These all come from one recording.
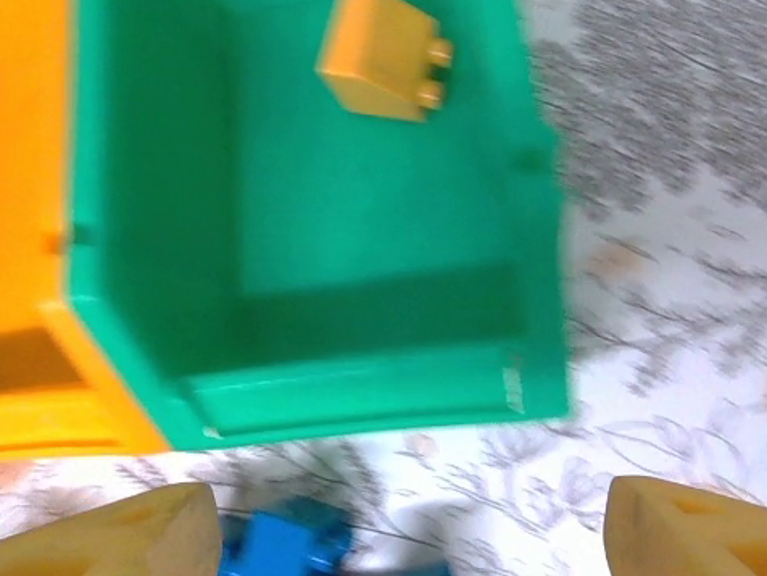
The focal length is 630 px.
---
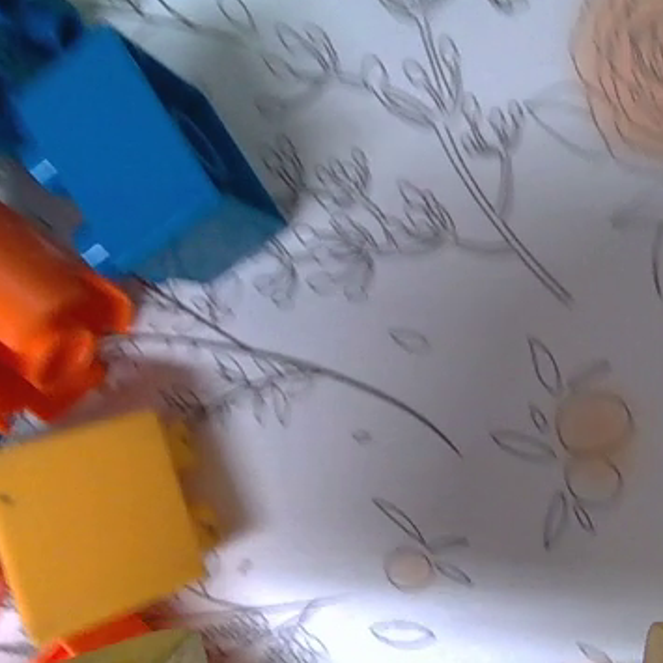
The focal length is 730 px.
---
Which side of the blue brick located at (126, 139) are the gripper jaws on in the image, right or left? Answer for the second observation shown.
right
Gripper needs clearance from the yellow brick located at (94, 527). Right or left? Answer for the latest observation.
right
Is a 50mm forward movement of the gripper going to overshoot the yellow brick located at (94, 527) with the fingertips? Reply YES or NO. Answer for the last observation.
YES
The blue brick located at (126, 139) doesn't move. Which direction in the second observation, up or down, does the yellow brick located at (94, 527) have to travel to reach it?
up
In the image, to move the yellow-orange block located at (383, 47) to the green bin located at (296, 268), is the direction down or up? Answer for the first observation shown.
down
